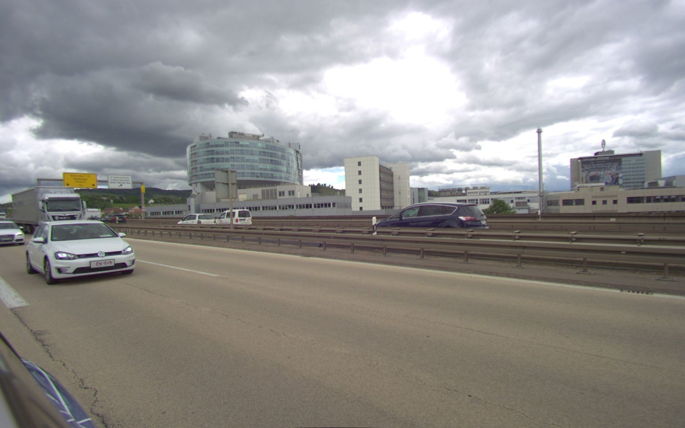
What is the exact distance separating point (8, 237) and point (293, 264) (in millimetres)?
21157

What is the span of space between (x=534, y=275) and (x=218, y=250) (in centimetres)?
1145

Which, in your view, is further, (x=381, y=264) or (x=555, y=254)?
(x=381, y=264)

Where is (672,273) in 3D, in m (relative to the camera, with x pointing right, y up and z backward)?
(6.73, -1.17, -7.14)

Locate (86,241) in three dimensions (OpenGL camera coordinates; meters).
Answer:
(-6.76, -0.76, -9.58)

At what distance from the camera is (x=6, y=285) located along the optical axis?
26.2ft

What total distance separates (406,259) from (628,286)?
201 inches

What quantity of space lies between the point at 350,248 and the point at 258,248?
155 inches

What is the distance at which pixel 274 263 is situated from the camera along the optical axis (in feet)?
34.5

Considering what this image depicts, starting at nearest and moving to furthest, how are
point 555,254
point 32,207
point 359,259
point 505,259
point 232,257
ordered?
point 555,254
point 505,259
point 359,259
point 232,257
point 32,207

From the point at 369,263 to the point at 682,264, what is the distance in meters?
6.72

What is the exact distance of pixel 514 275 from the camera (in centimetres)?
789

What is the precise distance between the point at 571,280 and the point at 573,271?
2.49ft

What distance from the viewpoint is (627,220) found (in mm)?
18250

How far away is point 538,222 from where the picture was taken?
11422mm

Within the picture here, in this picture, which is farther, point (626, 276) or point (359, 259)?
point (359, 259)

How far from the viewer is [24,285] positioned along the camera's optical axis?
7808 millimetres

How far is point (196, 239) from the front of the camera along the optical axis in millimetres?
19621

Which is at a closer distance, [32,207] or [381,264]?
[381,264]

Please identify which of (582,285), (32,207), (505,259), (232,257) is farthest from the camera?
(32,207)

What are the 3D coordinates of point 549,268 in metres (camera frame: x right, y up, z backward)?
(4.87, -1.25, -8.17)

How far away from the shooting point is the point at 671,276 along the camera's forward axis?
711cm

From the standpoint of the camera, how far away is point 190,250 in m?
14.8
